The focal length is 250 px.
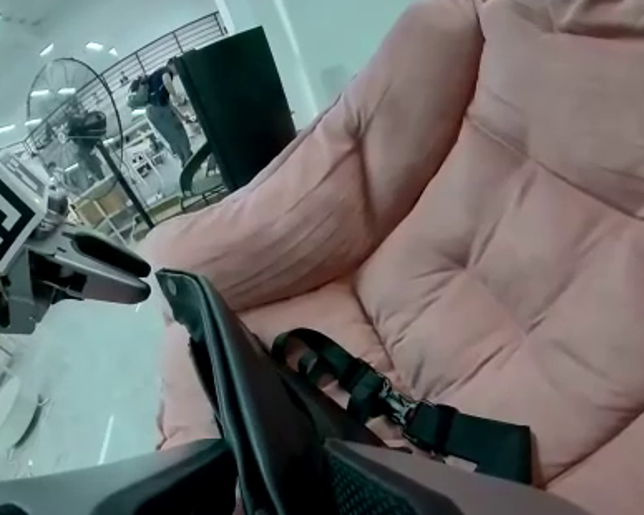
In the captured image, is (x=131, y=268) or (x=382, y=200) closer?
(x=131, y=268)

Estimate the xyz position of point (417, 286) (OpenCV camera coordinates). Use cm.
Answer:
(12.8, 3.5, 33.1)

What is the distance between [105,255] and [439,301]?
40.1cm

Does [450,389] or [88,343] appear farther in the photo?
[88,343]

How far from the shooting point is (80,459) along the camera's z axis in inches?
24.31

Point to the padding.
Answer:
[608,193]

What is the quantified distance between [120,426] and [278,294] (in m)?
1.18

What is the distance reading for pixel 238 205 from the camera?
1.316ft

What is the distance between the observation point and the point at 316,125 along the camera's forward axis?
1.348 feet

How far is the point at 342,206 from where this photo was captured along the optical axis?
1.270ft

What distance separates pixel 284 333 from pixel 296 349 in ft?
0.10

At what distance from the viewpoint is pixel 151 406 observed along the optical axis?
0.83 metres

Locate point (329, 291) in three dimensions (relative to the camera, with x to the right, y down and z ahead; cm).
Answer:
(1.3, 5.6, 41.8)

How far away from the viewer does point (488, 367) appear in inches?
8.47

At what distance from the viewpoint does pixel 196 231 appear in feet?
1.24

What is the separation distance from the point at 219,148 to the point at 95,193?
2.62m

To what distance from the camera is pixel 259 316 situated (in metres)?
0.40

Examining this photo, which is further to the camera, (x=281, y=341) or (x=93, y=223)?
(x=93, y=223)
